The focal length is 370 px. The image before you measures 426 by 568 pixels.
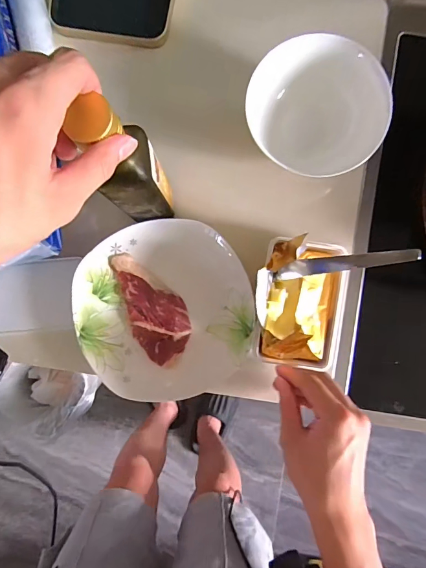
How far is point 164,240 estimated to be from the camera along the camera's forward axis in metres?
0.414

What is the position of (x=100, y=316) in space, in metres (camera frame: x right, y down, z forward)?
(-0.127, 0.037, 0.417)

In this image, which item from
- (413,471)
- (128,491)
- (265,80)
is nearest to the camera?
(265,80)

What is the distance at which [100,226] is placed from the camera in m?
0.492

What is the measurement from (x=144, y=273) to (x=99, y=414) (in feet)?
3.428

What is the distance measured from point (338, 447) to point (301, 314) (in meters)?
0.131

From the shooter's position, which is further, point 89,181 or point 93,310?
point 93,310

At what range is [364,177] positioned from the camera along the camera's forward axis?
43.1 cm

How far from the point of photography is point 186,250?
416mm

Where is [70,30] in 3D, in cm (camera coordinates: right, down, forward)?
(-16.6, -29.7, 43.2)

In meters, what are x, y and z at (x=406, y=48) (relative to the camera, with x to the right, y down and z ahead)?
(0.225, -0.274, 0.430)

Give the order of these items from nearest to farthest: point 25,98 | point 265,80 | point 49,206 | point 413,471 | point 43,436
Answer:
point 25,98, point 49,206, point 265,80, point 43,436, point 413,471

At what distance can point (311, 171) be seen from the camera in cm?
41.1

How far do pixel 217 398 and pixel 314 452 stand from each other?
0.905 m

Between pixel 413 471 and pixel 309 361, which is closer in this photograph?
pixel 309 361

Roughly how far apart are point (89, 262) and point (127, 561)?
17.64 inches

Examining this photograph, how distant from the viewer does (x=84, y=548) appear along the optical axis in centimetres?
54.2

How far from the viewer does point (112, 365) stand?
41.3 centimetres

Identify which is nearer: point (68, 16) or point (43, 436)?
point (68, 16)

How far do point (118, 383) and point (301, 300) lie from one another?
0.216m

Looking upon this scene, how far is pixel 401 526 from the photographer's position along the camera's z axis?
1269mm

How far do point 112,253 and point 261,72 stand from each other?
0.239 metres

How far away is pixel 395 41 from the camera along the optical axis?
432 millimetres
